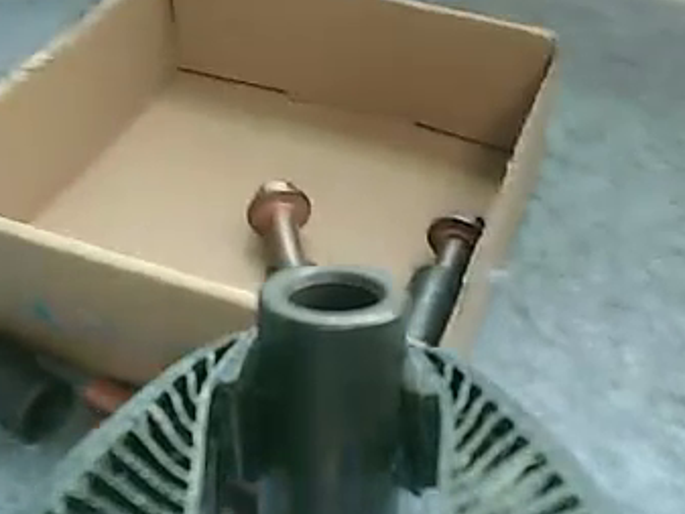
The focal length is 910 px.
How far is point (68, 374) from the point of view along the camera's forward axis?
10.41 inches

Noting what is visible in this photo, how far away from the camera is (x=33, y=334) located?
0.261 m

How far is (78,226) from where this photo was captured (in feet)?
1.012

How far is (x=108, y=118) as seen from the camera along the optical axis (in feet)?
1.102

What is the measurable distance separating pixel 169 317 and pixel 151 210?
0.092 meters

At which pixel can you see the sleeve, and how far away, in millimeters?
(326, 409), 107 millimeters

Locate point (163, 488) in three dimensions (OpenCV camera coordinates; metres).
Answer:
(-0.018, 0.023, 0.094)

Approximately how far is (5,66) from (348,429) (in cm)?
32.5

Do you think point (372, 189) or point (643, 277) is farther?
point (372, 189)

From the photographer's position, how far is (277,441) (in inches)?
4.43

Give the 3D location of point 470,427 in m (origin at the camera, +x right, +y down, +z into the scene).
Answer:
(0.014, 0.019, 0.104)

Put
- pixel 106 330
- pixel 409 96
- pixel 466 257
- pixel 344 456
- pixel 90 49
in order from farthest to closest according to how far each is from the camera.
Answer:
pixel 409 96 → pixel 90 49 → pixel 466 257 → pixel 106 330 → pixel 344 456

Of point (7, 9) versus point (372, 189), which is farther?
point (7, 9)

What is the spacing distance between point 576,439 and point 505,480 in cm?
16.3

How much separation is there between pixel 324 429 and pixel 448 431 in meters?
0.015

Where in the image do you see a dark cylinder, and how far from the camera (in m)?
(5,376), 0.247 m

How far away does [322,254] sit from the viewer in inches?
11.83

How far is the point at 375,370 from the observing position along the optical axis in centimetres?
10.7

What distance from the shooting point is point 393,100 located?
0.343 metres
